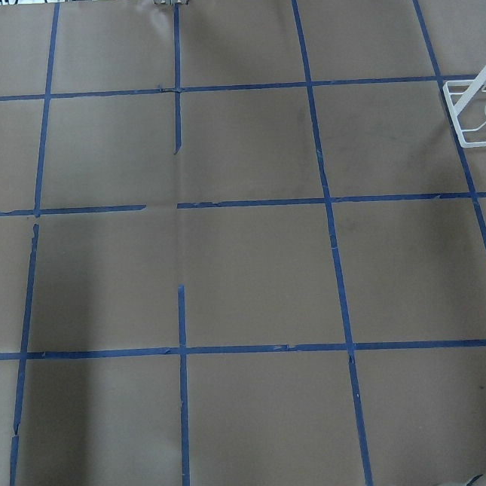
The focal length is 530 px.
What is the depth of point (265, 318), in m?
0.80
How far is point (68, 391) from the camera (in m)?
0.77
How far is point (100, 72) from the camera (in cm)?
100.9
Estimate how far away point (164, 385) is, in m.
0.77
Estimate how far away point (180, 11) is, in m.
1.05
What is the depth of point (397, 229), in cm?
84.4
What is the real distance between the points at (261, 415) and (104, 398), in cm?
22.7
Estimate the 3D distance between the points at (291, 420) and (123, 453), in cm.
23.9
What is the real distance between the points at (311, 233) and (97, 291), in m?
0.36
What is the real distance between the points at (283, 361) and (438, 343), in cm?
22.9
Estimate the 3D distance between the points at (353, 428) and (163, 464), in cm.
26.7
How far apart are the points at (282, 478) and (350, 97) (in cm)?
64.1
